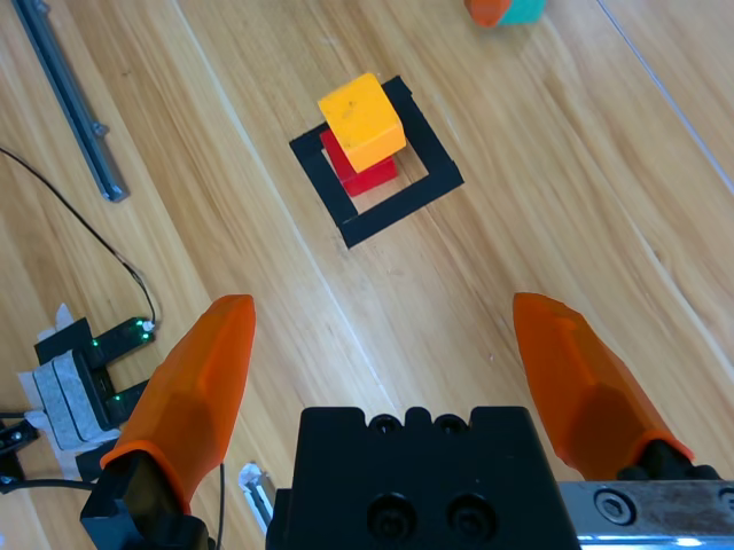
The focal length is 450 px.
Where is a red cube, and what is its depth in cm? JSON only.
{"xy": [356, 182], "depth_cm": 33.8}
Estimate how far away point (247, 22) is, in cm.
37.8
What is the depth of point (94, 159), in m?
0.376
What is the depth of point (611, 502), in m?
0.075
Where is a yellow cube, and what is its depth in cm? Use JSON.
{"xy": [362, 119], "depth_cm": 27.4}
